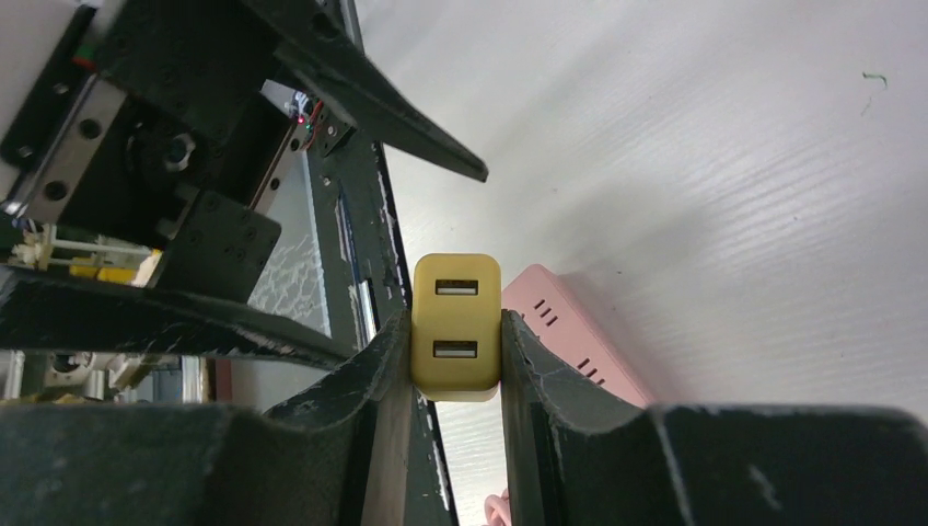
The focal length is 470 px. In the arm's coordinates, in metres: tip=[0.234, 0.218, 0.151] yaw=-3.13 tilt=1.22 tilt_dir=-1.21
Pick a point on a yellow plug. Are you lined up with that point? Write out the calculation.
Yellow plug: at (455, 279)
Going straight down, the gripper lands at: (641, 333)
Offset right in the image ≈ 0.009 m (measured in the arm's xy plane; from this camera angle, the point appears left of the landing spot)
Offset up in the image ≈ 0.010 m
Image right, in the arm's axes = (cos(yaw), sin(yaw)) = (cos(-3.13), sin(-3.13)) = (-1.000, -0.012)
Image up, in the arm's axes = (-sin(yaw), cos(yaw)) = (0.012, -1.000)
Move = offset right × image right + offset up × image up = 0.009 × (-1.000, -0.012) + 0.010 × (0.012, -1.000) = (-0.009, -0.010) m
New position = tip + move = (0.234, 0.218) + (-0.009, -0.010) = (0.225, 0.208) m
Length of the move = √((-0.009)² + (-0.010)²) = 0.013 m
Lined up (within 0.02 m)? 0.013 < 0.02, so yes
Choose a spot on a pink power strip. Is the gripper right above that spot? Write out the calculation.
Pink power strip: at (540, 298)
Going straight down, the gripper lands at: (641, 333)
Offset right in the image ≈ -0.046 m
Offset up in the image ≈ 0.021 m
Image right, in the arm's axes = (cos(yaw), sin(yaw)) = (cos(-3.13), sin(-3.13)) = (-1.000, -0.012)
Image up, in the arm's axes = (-sin(yaw), cos(yaw)) = (0.012, -1.000)
Move = offset right × image right + offset up × image up = -0.046 × (-1.000, -0.012) + 0.021 × (0.012, -1.000) = (0.046, -0.020) m
New position = tip + move = (0.234, 0.218) + (0.046, -0.020) = (0.280, 0.198) m
Length of the move = √(0.046² + (-0.020)²) = 0.050 m
Lined up (within 0.02 m)? 0.050 ≥ 0.02, so no
